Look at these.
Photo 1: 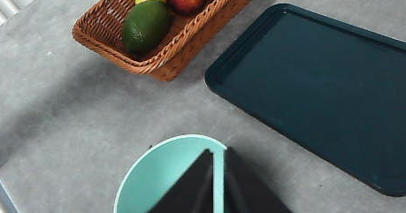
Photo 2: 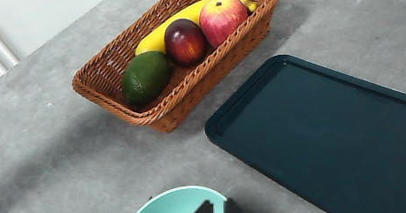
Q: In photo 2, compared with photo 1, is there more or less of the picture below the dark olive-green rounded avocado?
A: less
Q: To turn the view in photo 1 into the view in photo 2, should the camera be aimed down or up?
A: up
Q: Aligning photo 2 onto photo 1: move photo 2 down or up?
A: up
